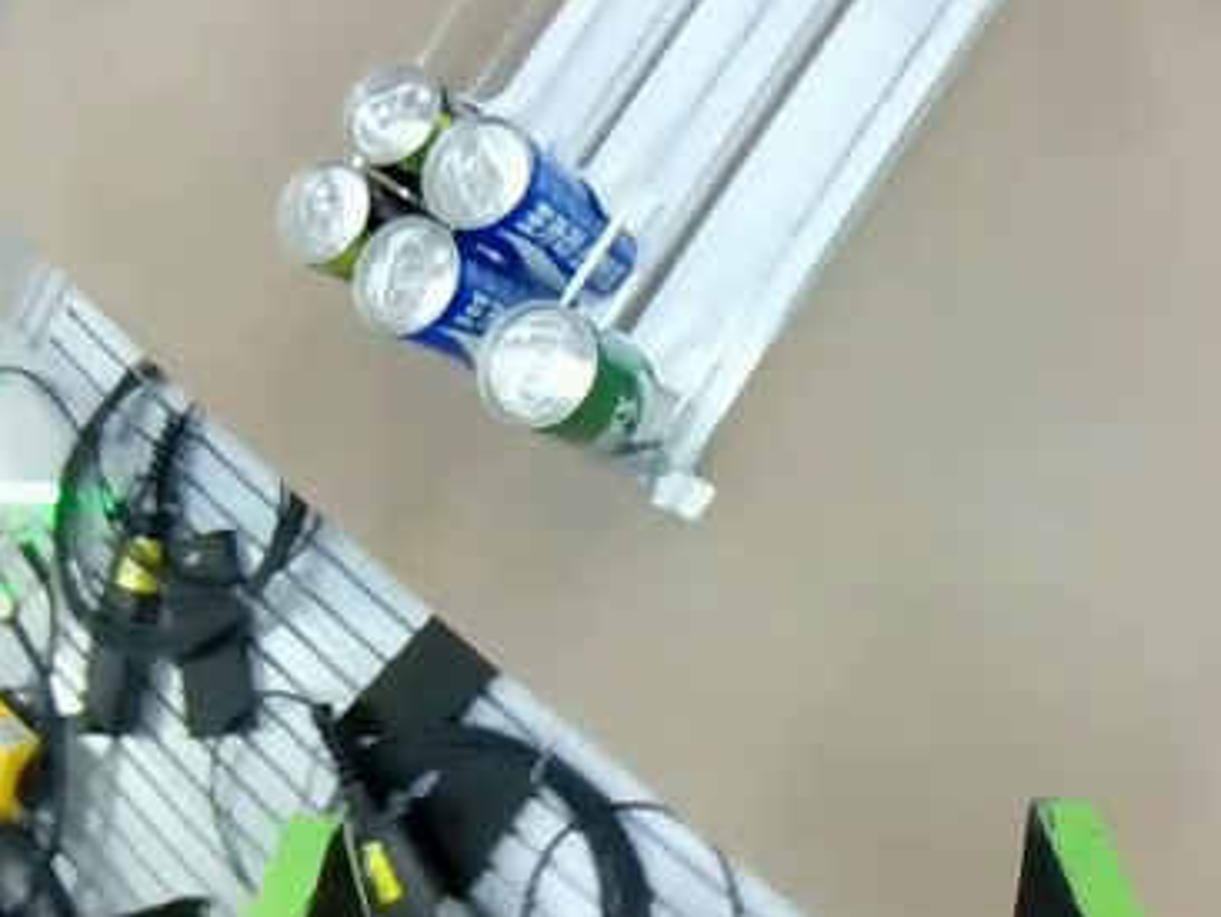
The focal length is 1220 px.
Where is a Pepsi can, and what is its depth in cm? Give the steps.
Position in the image: (432, 288)
Opposite edges: (413, 339), (471, 245)
Size in the image = sqrt((471 - 413)^2 + (339 - 245)^2) = 110 px
Real size: about 4.6 cm
Depth = focal length * real size / size in the image = 1220 * 4.6 / 110 = 51.0 cm
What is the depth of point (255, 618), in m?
0.840
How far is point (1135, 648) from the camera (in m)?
0.536
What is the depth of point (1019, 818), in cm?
54.1
